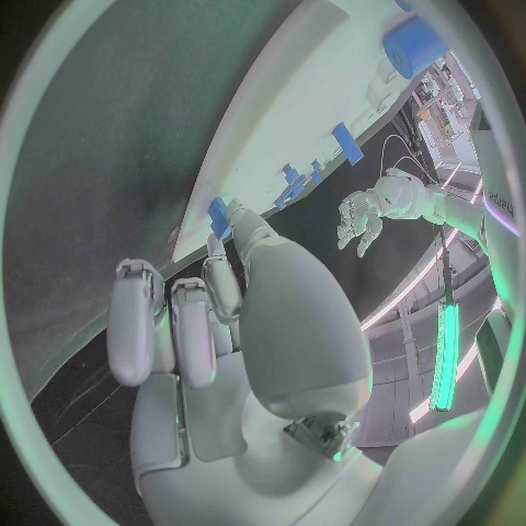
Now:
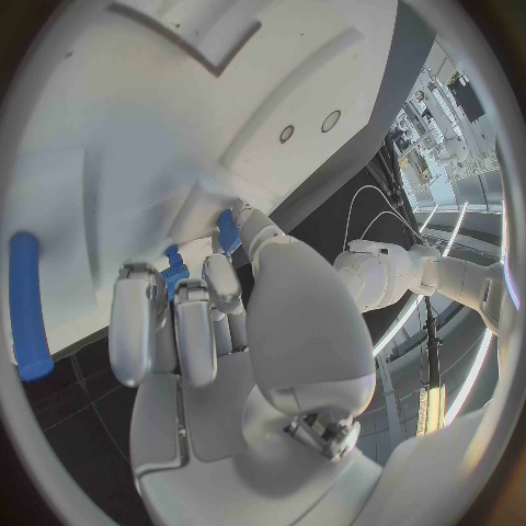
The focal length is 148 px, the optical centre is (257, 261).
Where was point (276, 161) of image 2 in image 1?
[362, 125]
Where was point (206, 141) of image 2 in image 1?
[354, 117]
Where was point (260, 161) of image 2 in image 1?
[359, 125]
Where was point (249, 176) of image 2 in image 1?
[354, 130]
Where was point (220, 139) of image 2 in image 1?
[356, 117]
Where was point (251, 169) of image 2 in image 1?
[356, 127]
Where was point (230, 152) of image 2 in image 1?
[355, 121]
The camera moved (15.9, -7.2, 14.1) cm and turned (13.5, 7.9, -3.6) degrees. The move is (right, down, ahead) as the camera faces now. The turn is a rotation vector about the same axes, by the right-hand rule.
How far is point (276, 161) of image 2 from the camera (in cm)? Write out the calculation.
In image 1: (362, 125)
Lens distortion: too large to triangulate
Depth ~ 11.2 cm
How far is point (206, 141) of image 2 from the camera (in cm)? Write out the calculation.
In image 1: (354, 117)
Lens distortion: too large to triangulate
Depth ~ 6.6 cm
